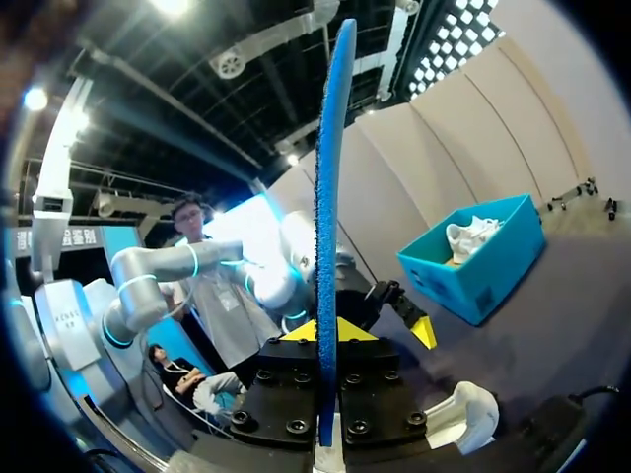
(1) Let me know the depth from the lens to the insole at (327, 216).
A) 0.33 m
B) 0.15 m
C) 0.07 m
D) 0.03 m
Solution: C
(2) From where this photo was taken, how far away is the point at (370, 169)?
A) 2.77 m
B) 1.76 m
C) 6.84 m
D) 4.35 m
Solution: B
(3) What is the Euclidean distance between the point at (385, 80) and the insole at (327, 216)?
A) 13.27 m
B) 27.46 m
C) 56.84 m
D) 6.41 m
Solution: D
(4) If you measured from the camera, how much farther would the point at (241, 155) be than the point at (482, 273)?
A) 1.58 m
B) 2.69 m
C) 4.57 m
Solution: C
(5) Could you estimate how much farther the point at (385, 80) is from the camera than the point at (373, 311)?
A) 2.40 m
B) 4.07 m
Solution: B
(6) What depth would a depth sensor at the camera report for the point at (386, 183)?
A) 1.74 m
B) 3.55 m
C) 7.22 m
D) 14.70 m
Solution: A
